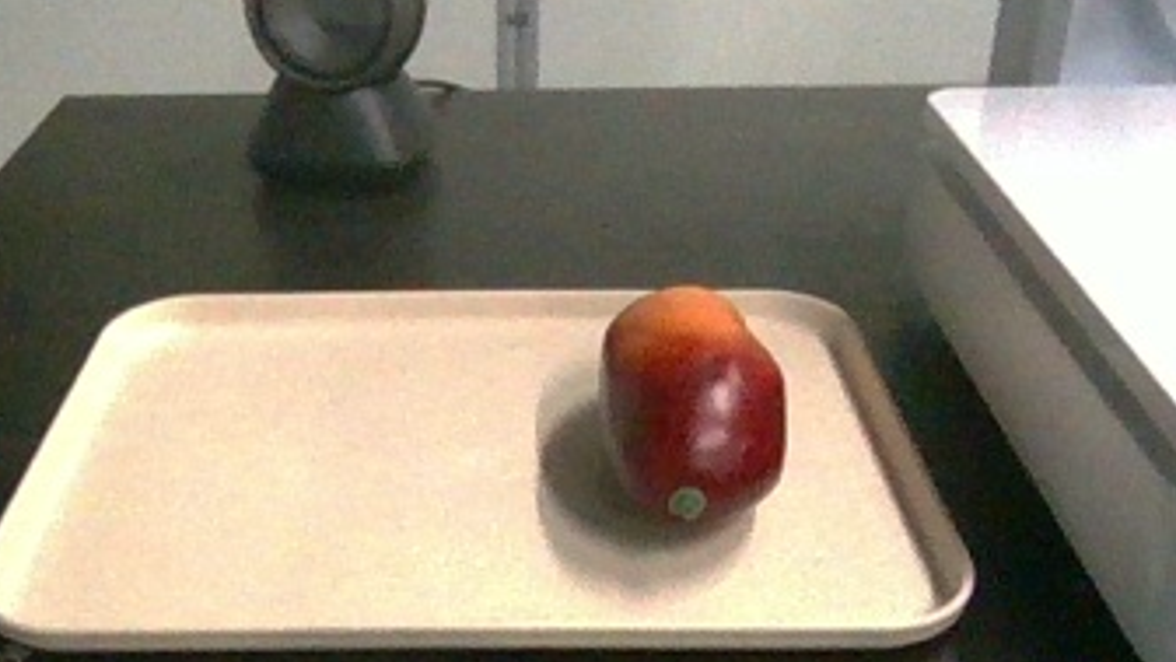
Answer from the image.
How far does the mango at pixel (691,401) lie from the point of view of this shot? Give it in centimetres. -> 43.4 cm
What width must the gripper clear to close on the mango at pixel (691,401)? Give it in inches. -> 2.2 in
